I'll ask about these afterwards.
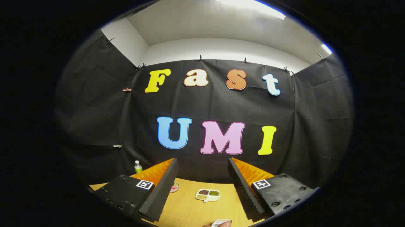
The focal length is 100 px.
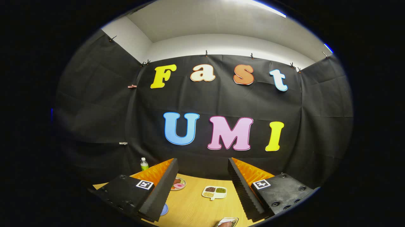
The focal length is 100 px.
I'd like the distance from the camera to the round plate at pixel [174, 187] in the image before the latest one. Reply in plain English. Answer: Its depth is about 583 millimetres.
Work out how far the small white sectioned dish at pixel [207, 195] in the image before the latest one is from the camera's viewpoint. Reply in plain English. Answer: Close to 508 millimetres.
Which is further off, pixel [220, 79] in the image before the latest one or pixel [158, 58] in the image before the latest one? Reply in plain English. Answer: I'd go with pixel [158, 58] in the image before the latest one.
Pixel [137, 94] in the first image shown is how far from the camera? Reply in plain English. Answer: Looks like 912 millimetres.
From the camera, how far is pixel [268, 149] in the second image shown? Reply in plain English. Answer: Depth: 721 millimetres.
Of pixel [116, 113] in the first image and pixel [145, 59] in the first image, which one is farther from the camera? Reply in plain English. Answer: I think pixel [145, 59] in the first image.
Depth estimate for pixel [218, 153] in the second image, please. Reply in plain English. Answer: Depth: 779 millimetres.
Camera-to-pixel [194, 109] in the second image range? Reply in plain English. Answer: It's 824 millimetres away.
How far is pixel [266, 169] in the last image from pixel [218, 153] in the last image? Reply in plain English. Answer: 495 millimetres
